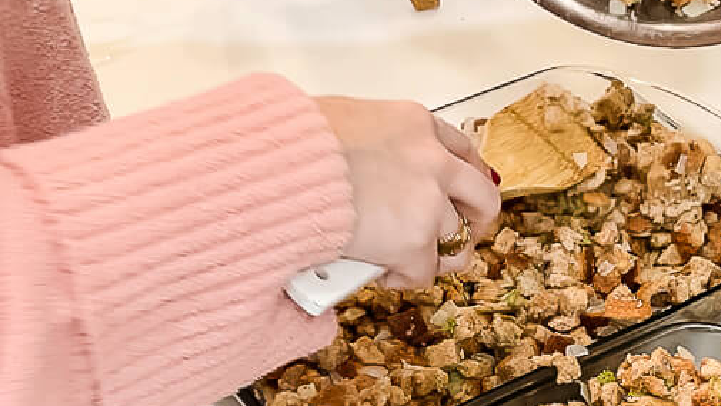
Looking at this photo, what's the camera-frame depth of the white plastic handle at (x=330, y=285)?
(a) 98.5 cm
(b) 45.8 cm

(a)

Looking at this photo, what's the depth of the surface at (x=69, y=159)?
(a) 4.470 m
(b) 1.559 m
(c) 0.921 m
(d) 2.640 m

(c)

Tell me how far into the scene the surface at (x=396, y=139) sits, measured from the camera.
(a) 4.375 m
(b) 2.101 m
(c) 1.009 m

(c)

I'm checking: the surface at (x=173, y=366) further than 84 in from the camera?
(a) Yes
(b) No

(b)

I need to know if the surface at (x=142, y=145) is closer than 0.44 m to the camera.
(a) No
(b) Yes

(a)

